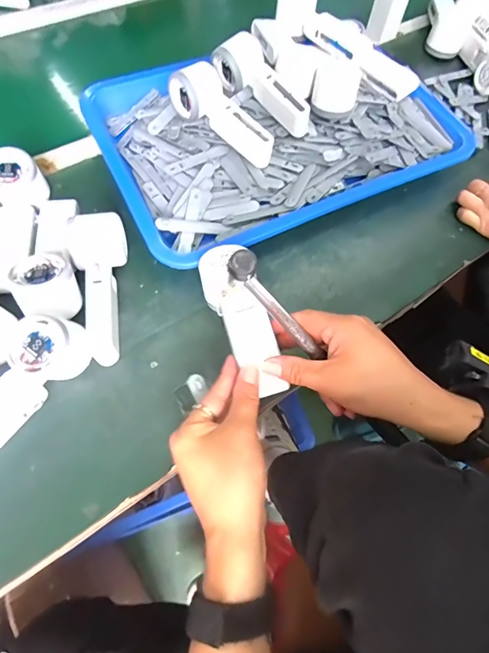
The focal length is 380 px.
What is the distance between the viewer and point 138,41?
1.494 meters

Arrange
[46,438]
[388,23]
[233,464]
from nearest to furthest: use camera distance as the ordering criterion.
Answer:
[233,464] < [46,438] < [388,23]

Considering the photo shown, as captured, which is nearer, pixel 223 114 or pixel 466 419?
pixel 466 419

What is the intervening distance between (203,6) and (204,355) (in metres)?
1.509

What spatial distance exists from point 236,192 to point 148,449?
325 millimetres

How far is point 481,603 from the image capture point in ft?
0.609

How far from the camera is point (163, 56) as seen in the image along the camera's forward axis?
1.530m

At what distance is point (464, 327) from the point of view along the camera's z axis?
28.10 inches

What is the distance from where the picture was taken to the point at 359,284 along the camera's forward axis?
0.455 m

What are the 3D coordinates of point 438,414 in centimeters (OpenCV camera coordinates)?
(14.8, 6.7, 28.8)

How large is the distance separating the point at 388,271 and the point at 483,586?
344mm

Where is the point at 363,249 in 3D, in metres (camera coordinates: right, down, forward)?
(0.150, -0.097, 0.475)

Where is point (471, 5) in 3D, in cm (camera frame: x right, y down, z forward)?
(41.8, -59.0, 69.3)

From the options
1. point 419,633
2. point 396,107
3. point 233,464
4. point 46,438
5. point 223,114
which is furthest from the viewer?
point 396,107

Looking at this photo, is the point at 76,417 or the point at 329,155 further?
the point at 329,155

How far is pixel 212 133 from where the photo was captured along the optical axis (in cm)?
52.4

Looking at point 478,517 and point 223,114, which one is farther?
point 223,114

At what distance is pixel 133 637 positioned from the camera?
47.5 cm

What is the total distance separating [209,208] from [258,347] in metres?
0.215

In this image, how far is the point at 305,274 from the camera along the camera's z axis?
45.7cm

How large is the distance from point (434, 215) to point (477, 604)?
45.6 cm

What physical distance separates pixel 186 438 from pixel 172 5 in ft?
5.360

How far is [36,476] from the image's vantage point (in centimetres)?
34.2
